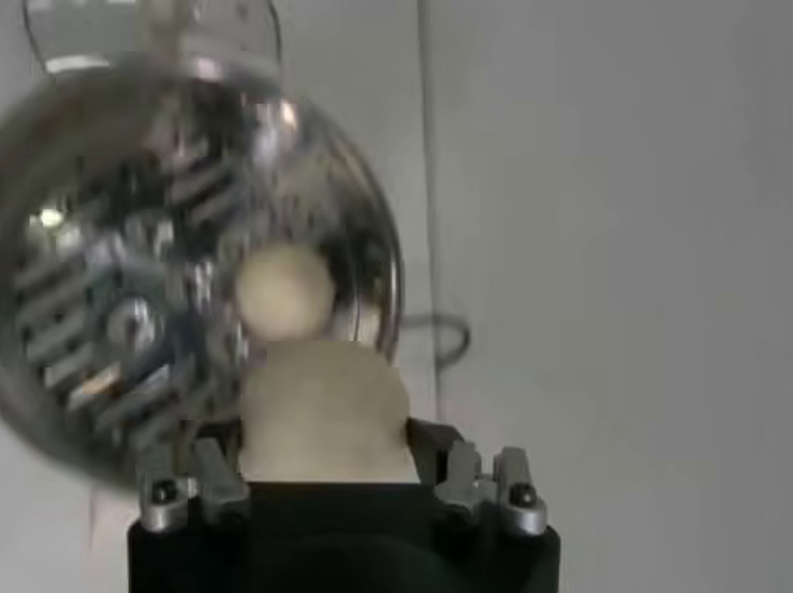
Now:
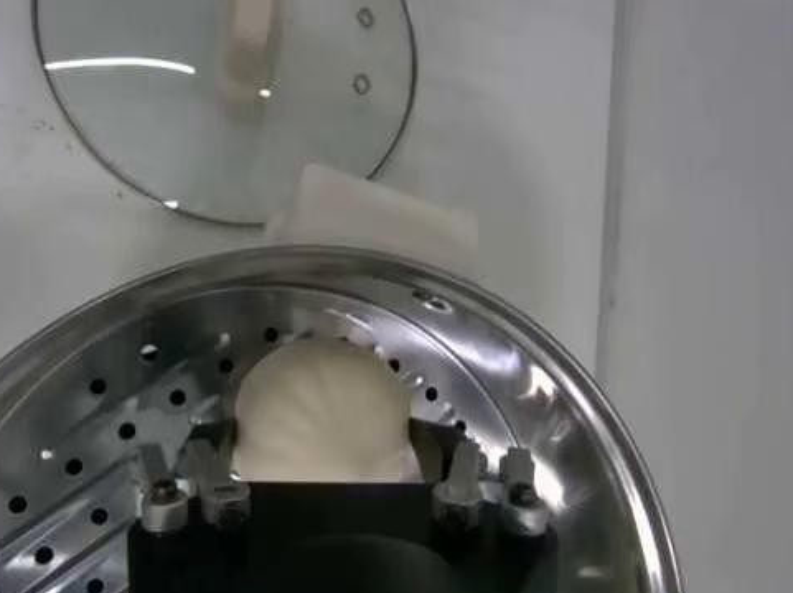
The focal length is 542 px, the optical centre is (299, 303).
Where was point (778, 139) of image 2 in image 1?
[549, 111]
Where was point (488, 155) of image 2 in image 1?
[340, 121]
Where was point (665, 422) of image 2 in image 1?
[486, 296]
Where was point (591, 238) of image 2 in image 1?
[419, 174]
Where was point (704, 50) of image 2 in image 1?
[487, 54]
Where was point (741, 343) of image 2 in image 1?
[538, 244]
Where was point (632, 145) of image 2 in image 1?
[441, 114]
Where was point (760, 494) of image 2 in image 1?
[565, 348]
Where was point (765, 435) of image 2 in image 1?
[564, 307]
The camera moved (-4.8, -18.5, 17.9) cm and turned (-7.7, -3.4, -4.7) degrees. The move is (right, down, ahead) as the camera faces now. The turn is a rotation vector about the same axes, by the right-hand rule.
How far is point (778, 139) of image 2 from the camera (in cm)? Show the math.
In image 1: (549, 111)
Lens distortion: small
Corrected for the turn = (549, 111) rotated by (7.7, 3.4, 4.7) degrees = (625, 42)
Parallax in x = 625 − 778 = -153 px
Pixels from centre = 625 − 299 = 326 px
Depth = (focal length × move right − pixels from centre × move ahead) / parallax = (542 × (-4.8) − 326 × 17.9) / (-153) = (-2601.6 − 5835.4) / (-153) = -8437 / (-153) = 55.1 cm
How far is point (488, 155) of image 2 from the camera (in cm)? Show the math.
In image 1: (340, 121)
Lens distortion: small
Corrected for the turn = (340, 121) rotated by (7.7, 3.4, 4.7) degrees = (395, 40)
Parallax in y = 40 − 155 = -115 px
Pixels from centre = 40 − 303 = -263 px
Depth = (focal length × move down − pixels from centre × move ahead) / parallax = (542 × (-18.5) − (-263) × 17.9) / (-115) = (-10027 − (-4707.7)) / (-115) = -5319.3 / (-115) = 46.3 cm
